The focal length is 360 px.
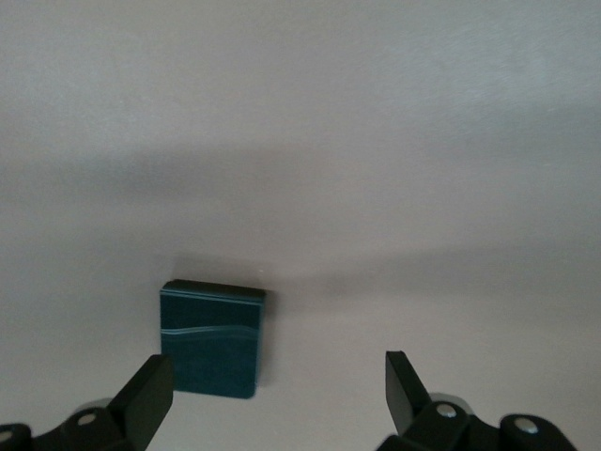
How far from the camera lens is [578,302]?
24.5 cm

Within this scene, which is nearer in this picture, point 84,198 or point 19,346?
point 84,198

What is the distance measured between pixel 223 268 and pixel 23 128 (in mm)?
159

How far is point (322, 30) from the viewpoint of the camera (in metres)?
0.209

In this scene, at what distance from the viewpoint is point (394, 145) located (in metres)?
0.224

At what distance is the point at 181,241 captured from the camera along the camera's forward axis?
0.250 meters

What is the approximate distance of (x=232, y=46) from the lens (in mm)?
214

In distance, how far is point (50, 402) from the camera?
0.963 ft

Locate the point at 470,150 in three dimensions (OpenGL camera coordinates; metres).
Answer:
(0.104, 0.047, -0.223)

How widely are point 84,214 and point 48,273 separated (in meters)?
0.057

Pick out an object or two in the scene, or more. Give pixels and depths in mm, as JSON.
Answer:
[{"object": "phone", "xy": [212, 339], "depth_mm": 251}]

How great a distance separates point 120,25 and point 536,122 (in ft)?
0.839

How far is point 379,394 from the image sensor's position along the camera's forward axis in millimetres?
274

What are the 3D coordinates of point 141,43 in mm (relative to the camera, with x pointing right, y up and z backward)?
(-97, 110, -217)

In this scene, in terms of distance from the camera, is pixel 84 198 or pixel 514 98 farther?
pixel 84 198

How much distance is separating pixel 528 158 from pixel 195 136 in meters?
0.207

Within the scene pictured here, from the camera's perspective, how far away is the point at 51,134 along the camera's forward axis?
235 mm
